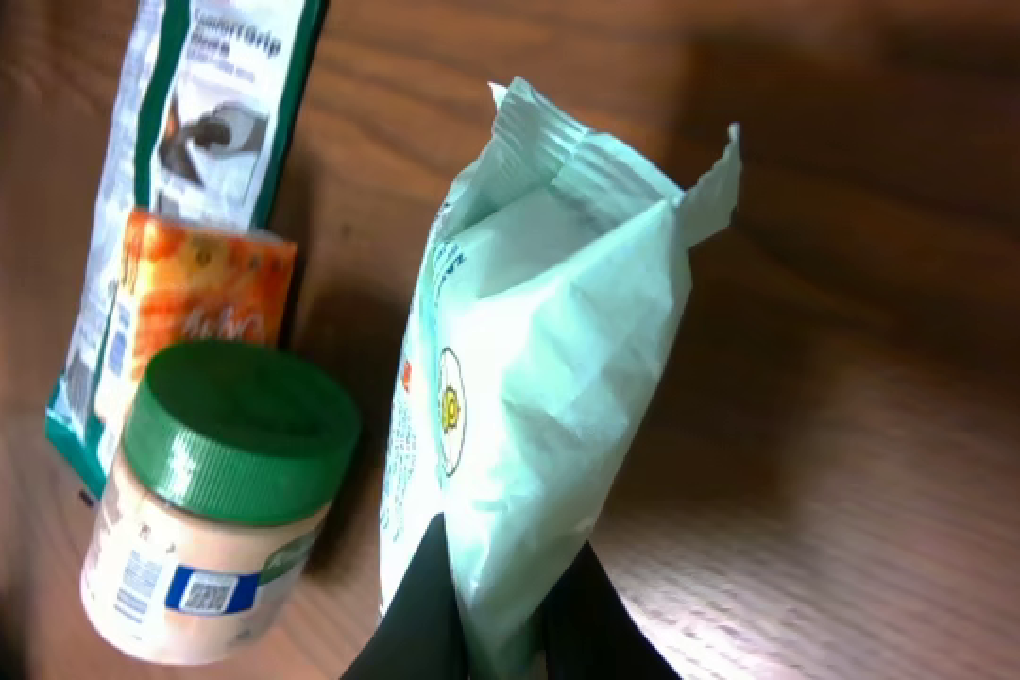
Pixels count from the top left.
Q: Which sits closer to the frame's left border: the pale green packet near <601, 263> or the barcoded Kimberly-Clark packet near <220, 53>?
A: the barcoded Kimberly-Clark packet
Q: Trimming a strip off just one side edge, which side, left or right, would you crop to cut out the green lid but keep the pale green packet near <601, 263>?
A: left
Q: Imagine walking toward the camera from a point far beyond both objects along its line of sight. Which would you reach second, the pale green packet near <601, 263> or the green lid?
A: the pale green packet
